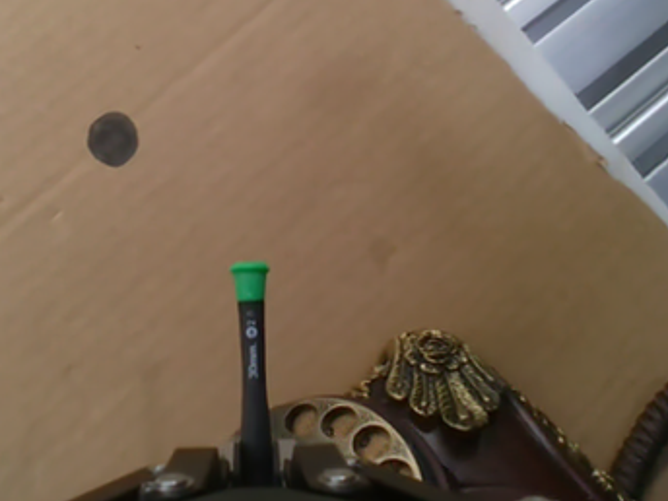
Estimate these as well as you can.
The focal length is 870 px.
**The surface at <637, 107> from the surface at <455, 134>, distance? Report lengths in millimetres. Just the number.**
95

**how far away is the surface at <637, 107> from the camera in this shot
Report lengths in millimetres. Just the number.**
424

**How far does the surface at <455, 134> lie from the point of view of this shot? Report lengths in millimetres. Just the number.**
393

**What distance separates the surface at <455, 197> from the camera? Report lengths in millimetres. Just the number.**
389

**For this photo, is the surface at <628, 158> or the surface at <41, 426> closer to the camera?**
surface at <41, 426>

